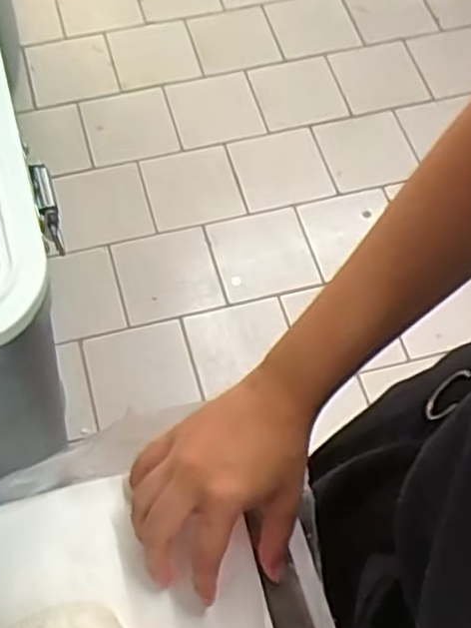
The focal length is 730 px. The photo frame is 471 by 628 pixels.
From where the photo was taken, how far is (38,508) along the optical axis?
46.0 cm

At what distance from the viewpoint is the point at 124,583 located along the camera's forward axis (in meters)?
0.45

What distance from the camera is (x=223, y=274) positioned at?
1.53m

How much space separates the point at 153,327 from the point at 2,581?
3.378 feet

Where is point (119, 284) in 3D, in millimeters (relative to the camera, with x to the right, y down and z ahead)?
(-245, -62, 1522)

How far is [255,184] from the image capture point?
171.9cm

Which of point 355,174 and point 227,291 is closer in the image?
point 227,291

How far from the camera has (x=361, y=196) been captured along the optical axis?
162.3 centimetres

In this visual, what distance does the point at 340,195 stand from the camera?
1.63m

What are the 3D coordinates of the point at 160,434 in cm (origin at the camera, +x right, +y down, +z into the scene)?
(-5.0, 8.0, 47.4)

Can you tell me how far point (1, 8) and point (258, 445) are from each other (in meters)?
1.65

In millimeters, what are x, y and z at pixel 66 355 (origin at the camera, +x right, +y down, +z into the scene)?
(-328, 82, 1392)

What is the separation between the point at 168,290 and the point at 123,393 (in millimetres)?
257

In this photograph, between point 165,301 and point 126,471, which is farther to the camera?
point 165,301

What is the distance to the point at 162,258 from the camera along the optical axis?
1.56 meters

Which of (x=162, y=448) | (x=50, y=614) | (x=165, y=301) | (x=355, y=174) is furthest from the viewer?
(x=355, y=174)

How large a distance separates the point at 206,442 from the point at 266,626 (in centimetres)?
12.8

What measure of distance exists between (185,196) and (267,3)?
2.055ft

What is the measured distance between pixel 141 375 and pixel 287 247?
1.400 ft

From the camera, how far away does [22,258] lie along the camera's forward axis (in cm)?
28.0

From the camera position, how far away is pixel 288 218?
5.278 ft

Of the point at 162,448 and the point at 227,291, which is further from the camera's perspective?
the point at 227,291

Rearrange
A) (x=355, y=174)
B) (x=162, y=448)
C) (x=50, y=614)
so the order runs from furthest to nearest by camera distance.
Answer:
1. (x=355, y=174)
2. (x=162, y=448)
3. (x=50, y=614)
